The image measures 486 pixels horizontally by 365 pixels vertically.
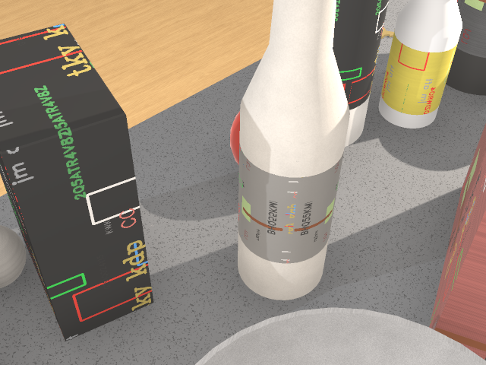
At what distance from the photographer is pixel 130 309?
1.345 ft

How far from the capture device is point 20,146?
28.8 centimetres

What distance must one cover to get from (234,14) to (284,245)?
6.214ft

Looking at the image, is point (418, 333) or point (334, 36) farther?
point (334, 36)

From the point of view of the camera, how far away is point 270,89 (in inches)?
12.50

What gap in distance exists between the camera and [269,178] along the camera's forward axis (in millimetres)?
345

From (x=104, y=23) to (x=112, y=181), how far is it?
1912mm

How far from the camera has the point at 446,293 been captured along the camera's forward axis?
14.26 inches

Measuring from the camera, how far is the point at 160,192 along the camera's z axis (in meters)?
0.491

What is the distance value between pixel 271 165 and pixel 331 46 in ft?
0.229

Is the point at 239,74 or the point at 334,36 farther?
the point at 239,74

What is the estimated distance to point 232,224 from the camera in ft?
1.537

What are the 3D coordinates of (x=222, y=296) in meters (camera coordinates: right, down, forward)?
(-0.014, 0.077, 0.423)

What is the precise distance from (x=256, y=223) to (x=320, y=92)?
99 millimetres

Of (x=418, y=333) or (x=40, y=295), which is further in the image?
(x=40, y=295)

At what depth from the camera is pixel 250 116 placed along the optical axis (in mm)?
332

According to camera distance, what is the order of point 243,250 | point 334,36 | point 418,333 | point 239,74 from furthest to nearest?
point 239,74 → point 334,36 → point 243,250 → point 418,333

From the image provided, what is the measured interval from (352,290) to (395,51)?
8.11 inches

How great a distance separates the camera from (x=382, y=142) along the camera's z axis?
536 mm

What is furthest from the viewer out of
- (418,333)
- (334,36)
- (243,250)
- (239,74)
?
(239,74)

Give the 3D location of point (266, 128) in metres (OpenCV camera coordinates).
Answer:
(0.012, -0.028, 0.325)

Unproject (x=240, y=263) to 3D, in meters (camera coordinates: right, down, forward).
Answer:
(-0.002, 0.055, 0.427)

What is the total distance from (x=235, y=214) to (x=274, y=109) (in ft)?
0.555
